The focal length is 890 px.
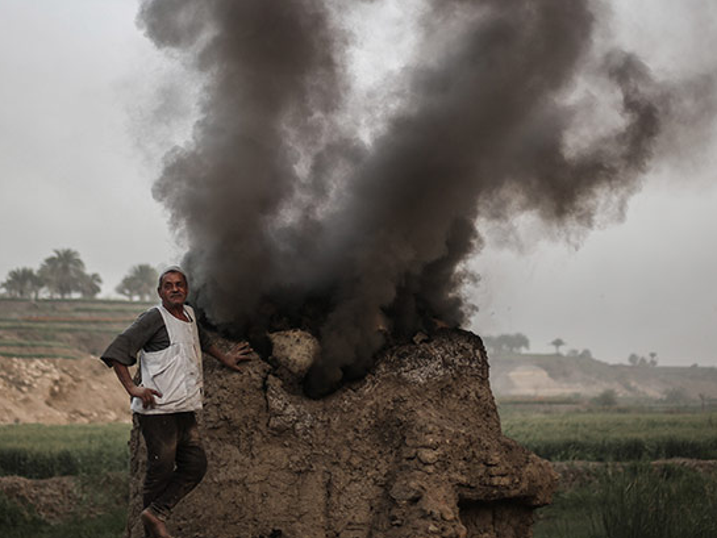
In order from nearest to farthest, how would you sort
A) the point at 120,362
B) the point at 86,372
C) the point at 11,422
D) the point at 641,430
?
the point at 120,362 → the point at 641,430 → the point at 11,422 → the point at 86,372

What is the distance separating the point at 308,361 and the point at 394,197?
1.32 m

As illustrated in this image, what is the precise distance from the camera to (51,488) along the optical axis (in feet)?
56.3

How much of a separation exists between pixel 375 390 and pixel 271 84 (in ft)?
7.74

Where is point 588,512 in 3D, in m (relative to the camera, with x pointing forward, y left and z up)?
(15.71, -3.99, -4.23)

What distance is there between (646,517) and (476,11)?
6077 millimetres

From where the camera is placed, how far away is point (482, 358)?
640 centimetres

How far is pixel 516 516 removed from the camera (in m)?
6.14

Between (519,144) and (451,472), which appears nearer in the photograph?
(451,472)

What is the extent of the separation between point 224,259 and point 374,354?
126 centimetres

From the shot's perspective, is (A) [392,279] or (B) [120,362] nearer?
(B) [120,362]

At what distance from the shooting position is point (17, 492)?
16398 mm

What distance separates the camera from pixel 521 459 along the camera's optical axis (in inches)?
236

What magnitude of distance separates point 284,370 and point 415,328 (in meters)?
1.03

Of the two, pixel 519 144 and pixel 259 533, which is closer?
pixel 259 533

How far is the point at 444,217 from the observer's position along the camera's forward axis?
6585mm

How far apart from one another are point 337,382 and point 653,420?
3456 cm

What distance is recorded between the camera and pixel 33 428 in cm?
2995

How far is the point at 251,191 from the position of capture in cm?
641

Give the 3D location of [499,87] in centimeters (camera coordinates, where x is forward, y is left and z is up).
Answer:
(657, -102, 132)

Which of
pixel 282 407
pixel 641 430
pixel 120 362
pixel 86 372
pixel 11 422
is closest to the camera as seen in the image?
pixel 120 362

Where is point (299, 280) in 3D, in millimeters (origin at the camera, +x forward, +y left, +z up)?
(6595, 440, -88)

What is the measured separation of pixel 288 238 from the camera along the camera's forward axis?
6.58m
